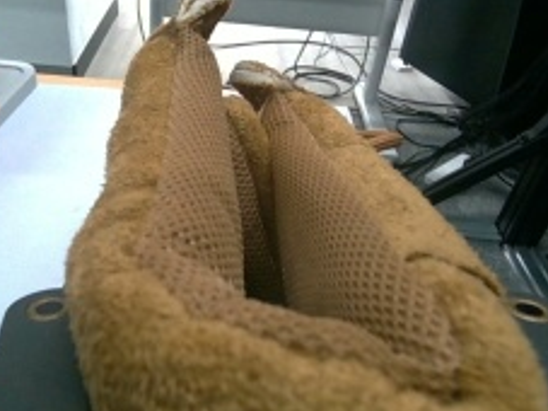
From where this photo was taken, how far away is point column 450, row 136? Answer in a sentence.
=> The camera depth at point column 450, row 136 is 1.72 m.
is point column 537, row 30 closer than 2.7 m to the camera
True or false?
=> true
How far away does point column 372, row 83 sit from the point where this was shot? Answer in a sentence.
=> Point column 372, row 83 sits 1.80 m from the camera.
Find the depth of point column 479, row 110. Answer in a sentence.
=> Point column 479, row 110 sits 1.55 m from the camera.
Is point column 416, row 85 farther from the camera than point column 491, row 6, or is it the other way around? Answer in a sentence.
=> In terms of distance to the camera, between point column 416, row 85 and point column 491, row 6 the larger belongs to point column 416, row 85.
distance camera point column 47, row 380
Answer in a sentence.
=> Point column 47, row 380 sits 0.07 m from the camera.
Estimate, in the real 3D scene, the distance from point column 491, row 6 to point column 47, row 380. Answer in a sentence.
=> The 3D distance between point column 491, row 6 and point column 47, row 380 comes to 1.64 m.
